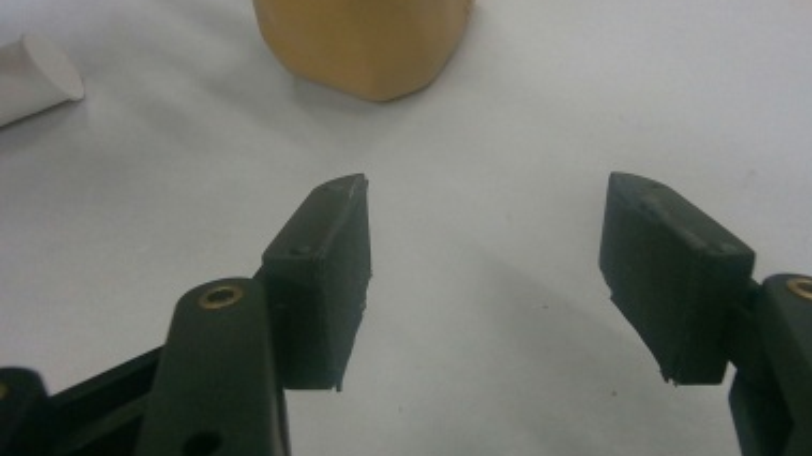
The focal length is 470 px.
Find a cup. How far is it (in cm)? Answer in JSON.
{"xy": [367, 20], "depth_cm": 13.9}
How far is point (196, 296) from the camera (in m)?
0.070
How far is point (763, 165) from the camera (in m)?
0.152
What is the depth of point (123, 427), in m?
0.060
